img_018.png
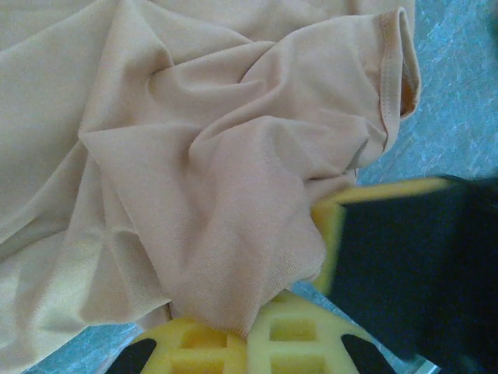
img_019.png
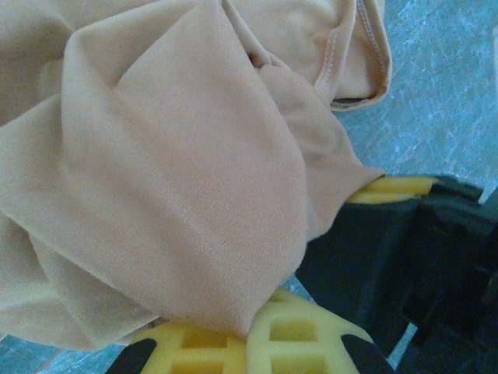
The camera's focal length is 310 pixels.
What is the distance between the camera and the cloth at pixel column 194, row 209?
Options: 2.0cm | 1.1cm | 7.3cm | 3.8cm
7.3cm
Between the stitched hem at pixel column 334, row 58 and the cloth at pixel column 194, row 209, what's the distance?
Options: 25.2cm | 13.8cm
13.8cm
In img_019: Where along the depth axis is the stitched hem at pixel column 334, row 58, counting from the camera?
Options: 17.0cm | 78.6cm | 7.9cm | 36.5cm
17.0cm
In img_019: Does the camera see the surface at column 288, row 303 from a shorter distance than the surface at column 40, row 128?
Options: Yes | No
Yes
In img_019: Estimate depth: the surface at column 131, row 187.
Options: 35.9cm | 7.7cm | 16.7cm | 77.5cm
7.7cm
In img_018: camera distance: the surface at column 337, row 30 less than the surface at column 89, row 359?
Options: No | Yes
No
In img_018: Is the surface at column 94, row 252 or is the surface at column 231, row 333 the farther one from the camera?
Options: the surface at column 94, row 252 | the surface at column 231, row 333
the surface at column 94, row 252
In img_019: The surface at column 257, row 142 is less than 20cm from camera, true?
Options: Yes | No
Yes
